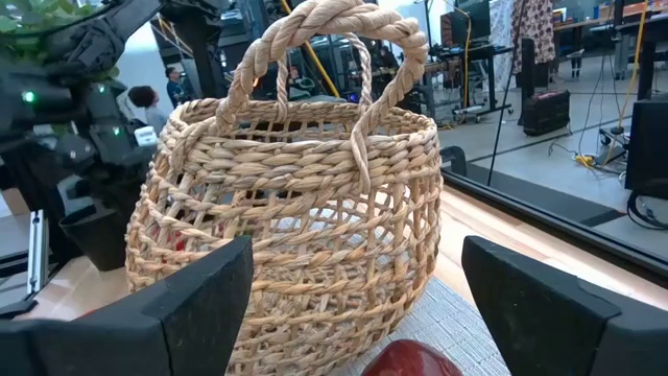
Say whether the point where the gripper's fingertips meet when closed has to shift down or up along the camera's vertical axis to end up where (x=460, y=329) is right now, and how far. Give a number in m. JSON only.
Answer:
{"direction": "down", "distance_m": 0.107}

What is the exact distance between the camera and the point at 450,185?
0.600m

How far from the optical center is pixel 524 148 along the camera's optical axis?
10.994 feet

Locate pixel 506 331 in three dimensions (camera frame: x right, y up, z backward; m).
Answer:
(0.045, -0.036, -0.086)

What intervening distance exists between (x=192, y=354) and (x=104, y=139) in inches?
17.90

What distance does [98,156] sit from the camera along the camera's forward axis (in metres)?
0.428

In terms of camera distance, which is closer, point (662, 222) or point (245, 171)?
point (245, 171)

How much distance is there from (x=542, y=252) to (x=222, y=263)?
407mm

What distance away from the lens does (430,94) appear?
4.902 meters

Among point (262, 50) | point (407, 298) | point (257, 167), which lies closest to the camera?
point (262, 50)

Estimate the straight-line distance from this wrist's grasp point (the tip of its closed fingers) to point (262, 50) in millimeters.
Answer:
76

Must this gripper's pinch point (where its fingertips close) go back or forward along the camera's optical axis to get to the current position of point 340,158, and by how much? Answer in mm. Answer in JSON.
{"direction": "forward", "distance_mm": 66}

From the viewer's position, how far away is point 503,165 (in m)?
3.037

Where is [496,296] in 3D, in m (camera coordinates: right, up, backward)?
(0.044, -0.028, -0.090)

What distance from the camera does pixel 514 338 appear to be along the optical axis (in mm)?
84

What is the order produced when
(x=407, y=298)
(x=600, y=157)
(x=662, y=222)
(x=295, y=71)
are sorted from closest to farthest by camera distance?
1. (x=407, y=298)
2. (x=295, y=71)
3. (x=662, y=222)
4. (x=600, y=157)

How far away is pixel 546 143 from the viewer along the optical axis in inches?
132.08

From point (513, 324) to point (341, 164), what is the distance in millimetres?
110

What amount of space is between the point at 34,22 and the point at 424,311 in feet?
1.963

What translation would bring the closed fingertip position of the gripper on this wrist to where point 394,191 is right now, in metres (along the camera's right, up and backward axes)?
(0.026, 0.019, -0.088)

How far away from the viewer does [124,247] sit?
1.846 feet

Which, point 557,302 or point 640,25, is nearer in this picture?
point 557,302

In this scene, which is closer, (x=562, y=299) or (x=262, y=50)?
(x=562, y=299)

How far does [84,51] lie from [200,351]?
503 millimetres

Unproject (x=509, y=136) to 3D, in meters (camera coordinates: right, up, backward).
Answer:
(2.010, 0.629, -3.802)

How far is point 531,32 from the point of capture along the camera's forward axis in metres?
4.011

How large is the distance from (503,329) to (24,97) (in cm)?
51.1
